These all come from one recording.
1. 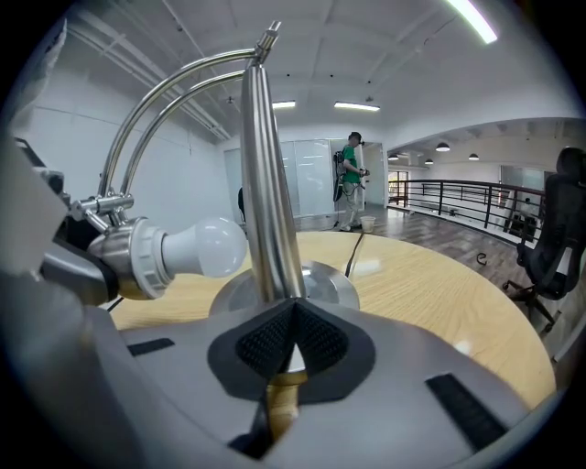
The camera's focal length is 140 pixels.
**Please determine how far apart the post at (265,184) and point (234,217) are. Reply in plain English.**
It's about 15.2 feet.

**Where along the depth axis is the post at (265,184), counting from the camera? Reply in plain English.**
0.3 feet from the camera.

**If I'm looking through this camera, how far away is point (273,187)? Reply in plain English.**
I'd say 0.3 feet.

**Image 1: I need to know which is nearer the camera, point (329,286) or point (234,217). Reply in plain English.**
Looks like point (329,286).

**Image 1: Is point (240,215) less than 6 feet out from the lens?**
No.

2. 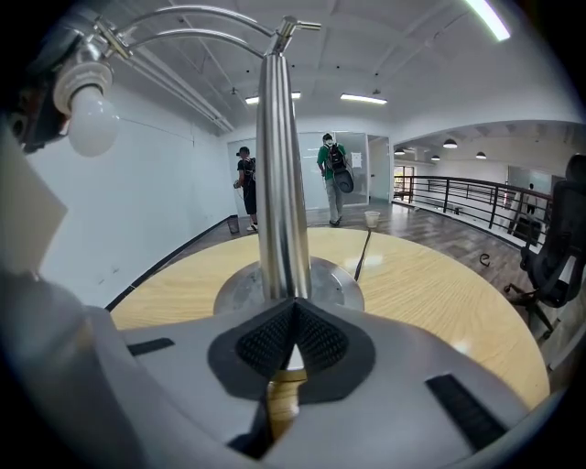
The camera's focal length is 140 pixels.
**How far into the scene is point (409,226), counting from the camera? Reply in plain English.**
About 6.9 feet from the camera.

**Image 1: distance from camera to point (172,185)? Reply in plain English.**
Roughly 6.5 feet from the viewpoint.

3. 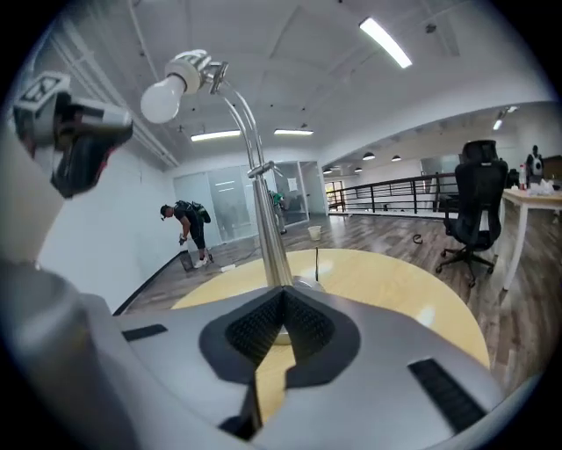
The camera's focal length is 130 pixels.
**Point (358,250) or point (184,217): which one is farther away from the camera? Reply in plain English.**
The farther one is point (184,217).

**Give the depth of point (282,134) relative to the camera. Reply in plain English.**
Estimated at 14.3 feet.

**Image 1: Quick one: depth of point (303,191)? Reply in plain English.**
13.9 feet from the camera.

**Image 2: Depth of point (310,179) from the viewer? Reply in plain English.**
It's roughly 13.4 feet from the lens.

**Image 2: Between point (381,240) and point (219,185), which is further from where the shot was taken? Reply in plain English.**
Point (219,185) is further away.

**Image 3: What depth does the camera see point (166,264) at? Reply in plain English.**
The depth is 8.4 feet.

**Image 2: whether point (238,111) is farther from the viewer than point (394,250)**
Yes.

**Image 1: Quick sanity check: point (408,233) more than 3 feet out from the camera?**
Yes.

